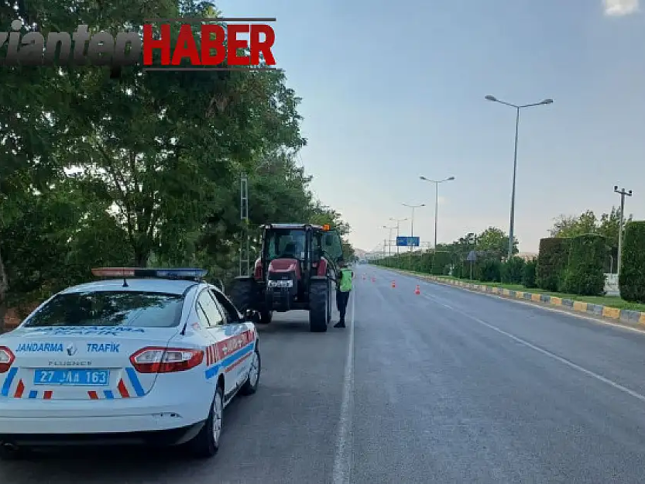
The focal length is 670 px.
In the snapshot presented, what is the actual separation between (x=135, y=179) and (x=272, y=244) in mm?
3699

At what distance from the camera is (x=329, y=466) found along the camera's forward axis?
17.9 feet

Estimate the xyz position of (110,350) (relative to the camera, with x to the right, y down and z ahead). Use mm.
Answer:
(-1586, 812, 5065)

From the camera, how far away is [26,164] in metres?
8.87

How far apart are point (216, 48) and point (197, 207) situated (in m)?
6.65

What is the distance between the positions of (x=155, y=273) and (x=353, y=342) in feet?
23.1

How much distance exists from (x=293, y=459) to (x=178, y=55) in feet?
19.5

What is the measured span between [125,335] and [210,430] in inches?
45.3

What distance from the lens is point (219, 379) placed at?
6114 millimetres

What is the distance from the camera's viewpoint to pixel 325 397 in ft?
27.0

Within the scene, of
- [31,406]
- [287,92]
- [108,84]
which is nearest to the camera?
[31,406]

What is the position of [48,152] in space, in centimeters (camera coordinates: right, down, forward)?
(-366, -120, 909)

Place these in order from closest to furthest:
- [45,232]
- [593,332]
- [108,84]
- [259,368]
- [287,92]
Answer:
[259,368] → [108,84] → [45,232] → [593,332] → [287,92]

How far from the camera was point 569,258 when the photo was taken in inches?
1318

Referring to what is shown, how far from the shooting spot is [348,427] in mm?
6733

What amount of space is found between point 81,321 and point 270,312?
12.3 m

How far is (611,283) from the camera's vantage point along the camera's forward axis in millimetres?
49825

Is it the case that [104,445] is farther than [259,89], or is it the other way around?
[259,89]

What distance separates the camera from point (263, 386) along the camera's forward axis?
8977 millimetres

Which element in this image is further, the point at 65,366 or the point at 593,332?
the point at 593,332

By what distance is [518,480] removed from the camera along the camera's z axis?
5075 millimetres

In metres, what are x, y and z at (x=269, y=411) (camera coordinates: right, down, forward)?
(-0.59, 1.90, 7.49)

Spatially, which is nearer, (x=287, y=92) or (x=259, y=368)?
(x=259, y=368)
